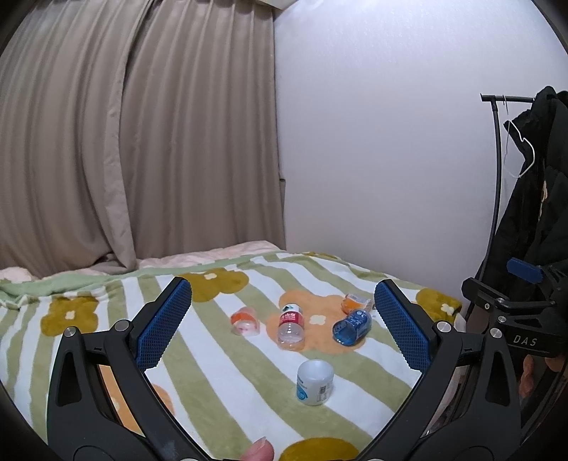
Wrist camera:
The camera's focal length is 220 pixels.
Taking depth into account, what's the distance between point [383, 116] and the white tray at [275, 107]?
I don't see a white tray.
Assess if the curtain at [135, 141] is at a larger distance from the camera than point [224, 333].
yes
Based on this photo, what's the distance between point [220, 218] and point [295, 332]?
87.8 centimetres
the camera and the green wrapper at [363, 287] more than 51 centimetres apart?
This image doesn't seem to have a green wrapper in it.
